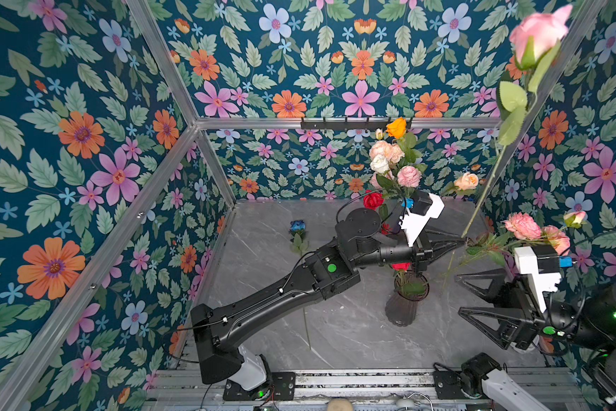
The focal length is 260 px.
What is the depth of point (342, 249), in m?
0.44
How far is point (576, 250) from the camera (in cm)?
76.1
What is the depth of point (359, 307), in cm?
90.6
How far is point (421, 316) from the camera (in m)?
0.88
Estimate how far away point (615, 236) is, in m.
0.65
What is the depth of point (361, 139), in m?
1.03
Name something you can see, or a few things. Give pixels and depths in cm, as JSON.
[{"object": "cream yellow rose stem", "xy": [465, 185], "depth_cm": 68.6}, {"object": "peach peony flower stem", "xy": [394, 152], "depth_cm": 84.9}, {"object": "orange yellow rose stem", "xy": [397, 127], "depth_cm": 82.3}]
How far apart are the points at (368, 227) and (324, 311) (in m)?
0.58
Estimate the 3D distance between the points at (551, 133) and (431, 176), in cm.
43.2
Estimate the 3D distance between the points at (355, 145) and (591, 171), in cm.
73.4
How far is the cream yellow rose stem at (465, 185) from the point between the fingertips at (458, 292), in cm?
36.3
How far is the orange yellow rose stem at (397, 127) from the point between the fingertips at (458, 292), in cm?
57.8
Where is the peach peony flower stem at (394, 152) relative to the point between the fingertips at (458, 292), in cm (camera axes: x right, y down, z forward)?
-2.2, -34.9, 42.2
